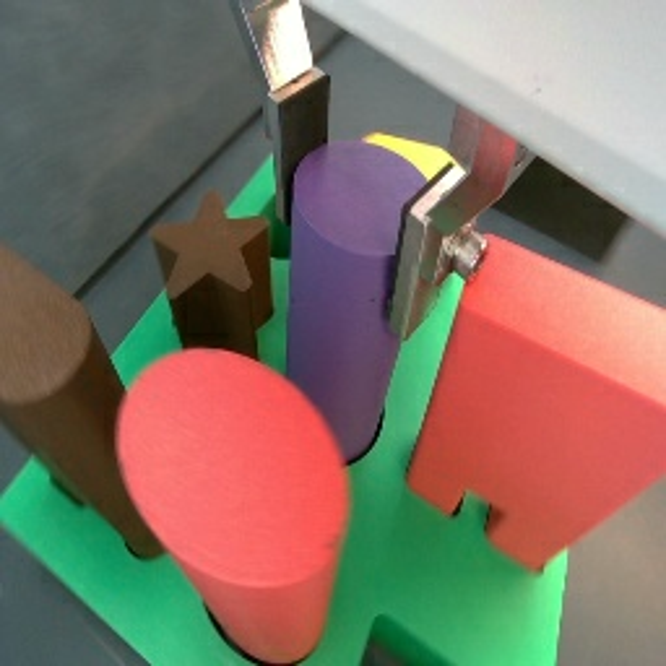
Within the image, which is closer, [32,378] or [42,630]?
[32,378]

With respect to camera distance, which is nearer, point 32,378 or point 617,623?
point 32,378

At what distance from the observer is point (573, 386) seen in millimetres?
108

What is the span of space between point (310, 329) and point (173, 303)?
0.056m

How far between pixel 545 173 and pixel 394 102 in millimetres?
175

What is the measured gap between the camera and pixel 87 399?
0.105 m

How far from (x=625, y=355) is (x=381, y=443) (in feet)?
0.374

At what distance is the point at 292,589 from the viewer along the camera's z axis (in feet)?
0.256

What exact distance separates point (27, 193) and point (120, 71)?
102 millimetres

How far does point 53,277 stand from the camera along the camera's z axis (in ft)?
0.921

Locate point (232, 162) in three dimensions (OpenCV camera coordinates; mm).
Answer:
(-85, -120, 374)

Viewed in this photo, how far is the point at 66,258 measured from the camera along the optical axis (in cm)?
28.6

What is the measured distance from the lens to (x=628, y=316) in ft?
0.365

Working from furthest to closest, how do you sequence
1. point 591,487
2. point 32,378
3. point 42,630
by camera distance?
point 42,630
point 591,487
point 32,378

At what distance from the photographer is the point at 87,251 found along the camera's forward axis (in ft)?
0.970

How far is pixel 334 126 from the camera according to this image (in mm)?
408

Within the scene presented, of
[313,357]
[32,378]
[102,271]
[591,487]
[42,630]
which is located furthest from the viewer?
[102,271]

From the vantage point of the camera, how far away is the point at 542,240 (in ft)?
1.141

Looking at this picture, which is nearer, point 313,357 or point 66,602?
point 313,357

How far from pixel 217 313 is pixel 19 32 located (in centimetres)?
23.2

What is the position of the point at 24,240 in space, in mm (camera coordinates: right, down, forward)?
(-201, -48, 270)

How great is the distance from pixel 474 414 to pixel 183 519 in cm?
9.6

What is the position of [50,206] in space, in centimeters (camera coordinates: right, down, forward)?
(-19.1, -6.8, 28.1)
